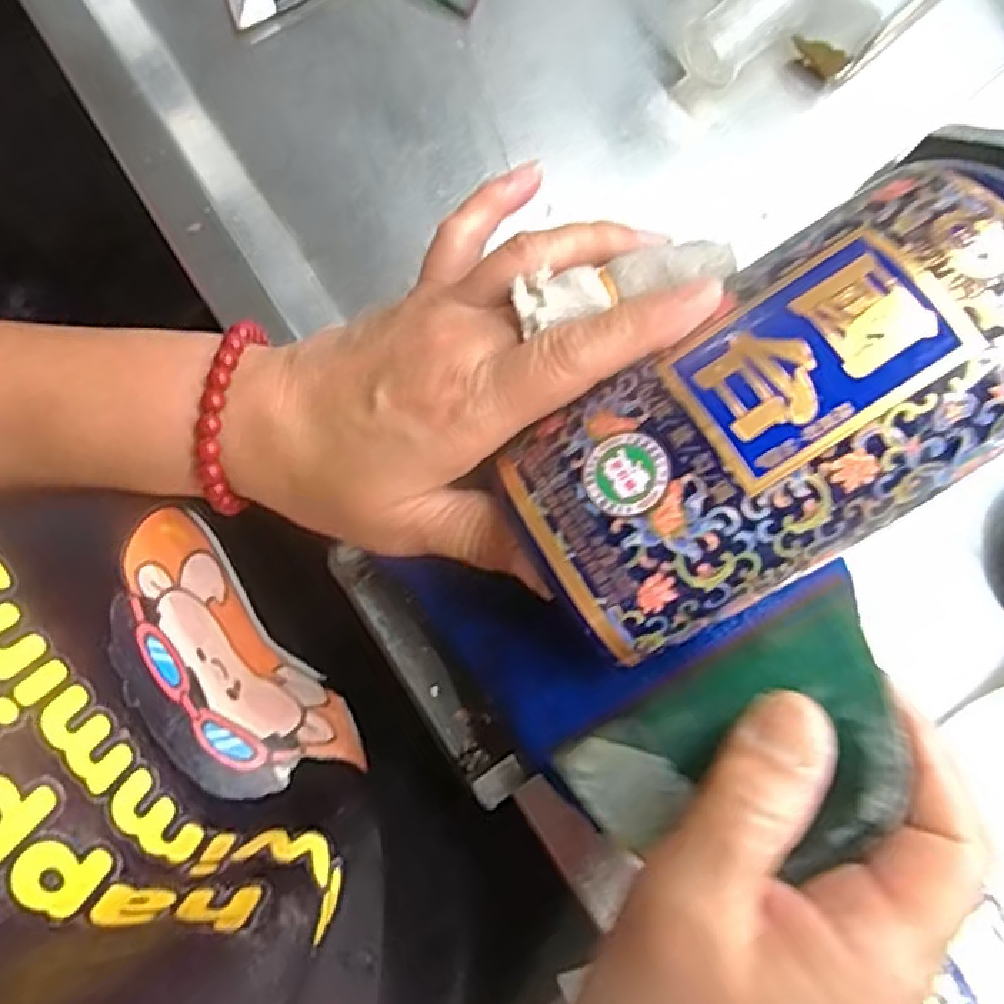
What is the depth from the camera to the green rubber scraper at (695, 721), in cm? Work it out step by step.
Edge pixels: (564, 789), (852, 586)
Real size across the line of sight ≈ 9.4 cm
Size in pixels = sqrt((852 - 564)^2 + (789 - 586)^2) = 352 px
Focal length ≈ 830 px
Distance from the camera = focal length * real size / size in pixels = 830 * 9.4 / 352 = 22.2 cm
